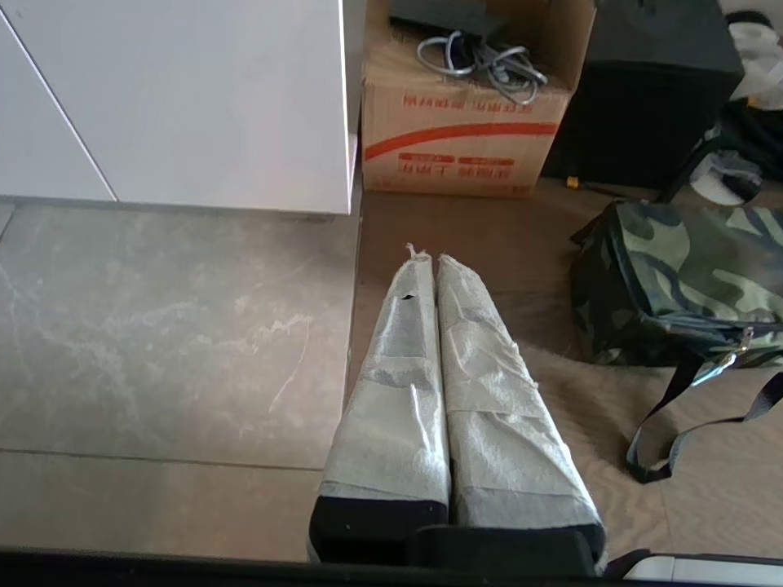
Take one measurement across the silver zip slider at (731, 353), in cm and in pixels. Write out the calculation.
True size ≈ 9.7 cm
Edge pixels: (702, 383), (753, 332)
Size in pixels = sqrt((753 - 702)^2 + (383 - 332)^2) = 72 px
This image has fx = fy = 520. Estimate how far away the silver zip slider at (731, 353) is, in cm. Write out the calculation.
Distance = focal length * true size / size in pixels = 520 * 9.7 / 72 = 70.1 cm
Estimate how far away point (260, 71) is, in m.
0.57
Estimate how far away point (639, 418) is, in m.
0.75
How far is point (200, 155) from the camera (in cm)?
68.8
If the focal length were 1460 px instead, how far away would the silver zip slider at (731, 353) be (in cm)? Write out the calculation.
Distance = focal length * true size / size in pixels = 1460 * 9.7 / 72 = 196.7 cm
